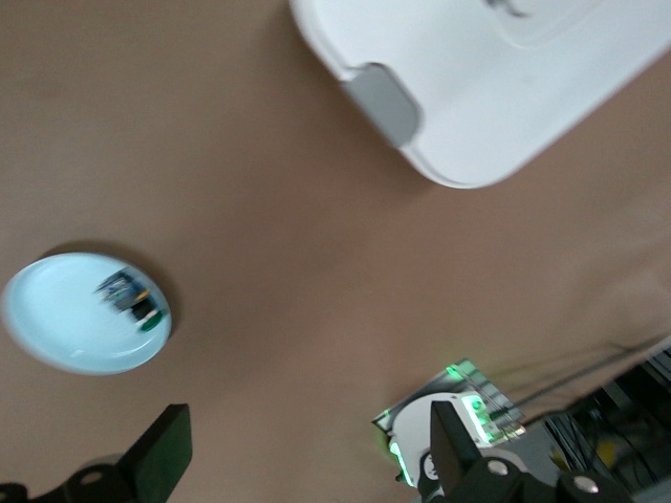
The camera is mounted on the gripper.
Any blue plate in view?
=> yes
Which of the white lidded box seen at <494, 78> and the spot at <69, 227> is the camera farther from?
=> the spot at <69, 227>
